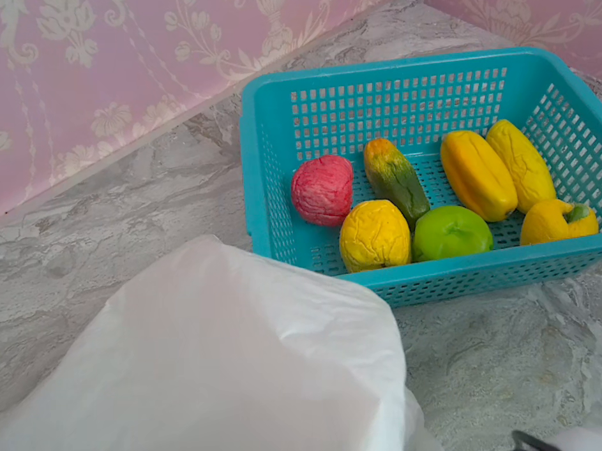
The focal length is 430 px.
Measured side to side, is the round pink-red toy fruit larger than 4.8 in? No.
From this vantage point, how far off is the teal basket in inches? Leave out the unit. 19.1
